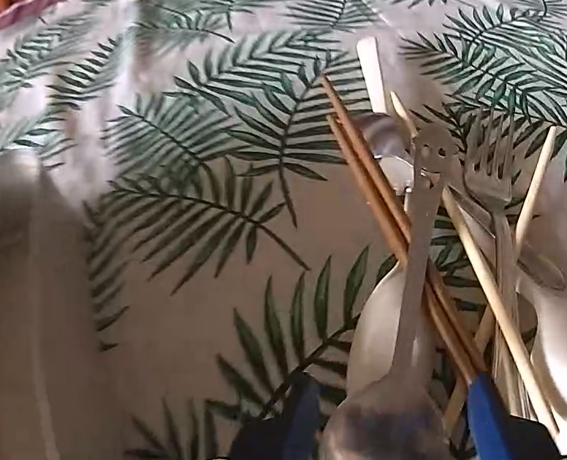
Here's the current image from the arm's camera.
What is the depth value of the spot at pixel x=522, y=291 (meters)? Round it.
I'd say 0.16 m.

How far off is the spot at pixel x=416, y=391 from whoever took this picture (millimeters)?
It's roughly 134 mm from the lens.

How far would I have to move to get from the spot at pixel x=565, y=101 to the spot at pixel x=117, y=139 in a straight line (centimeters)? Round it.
Approximately 29 cm.

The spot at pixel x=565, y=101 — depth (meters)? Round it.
Maybe 0.24 m.

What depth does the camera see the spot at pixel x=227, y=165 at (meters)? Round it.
Somewhere near 0.24 m.

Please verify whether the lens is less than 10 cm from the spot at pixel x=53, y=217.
no

